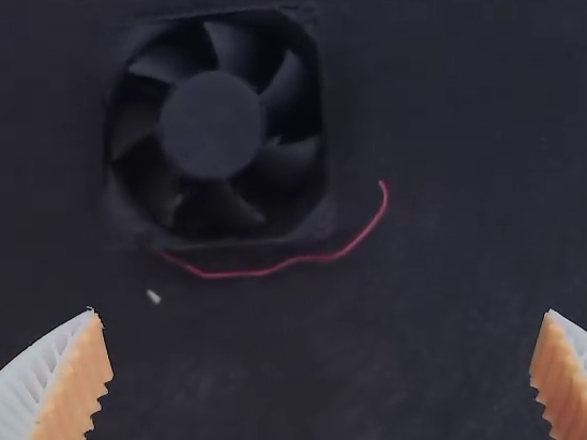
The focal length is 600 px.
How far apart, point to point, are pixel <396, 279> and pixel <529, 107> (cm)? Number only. 10.3
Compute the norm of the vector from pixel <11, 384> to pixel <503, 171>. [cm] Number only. 22.5
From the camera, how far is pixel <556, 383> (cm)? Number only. 10.7
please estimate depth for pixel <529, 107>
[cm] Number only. 25.3
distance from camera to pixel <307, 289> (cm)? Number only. 26.0
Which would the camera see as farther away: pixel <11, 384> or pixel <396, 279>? pixel <396, 279>
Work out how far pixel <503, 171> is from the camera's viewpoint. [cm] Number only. 25.5
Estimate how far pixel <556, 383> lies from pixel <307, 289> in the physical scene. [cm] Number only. 16.1
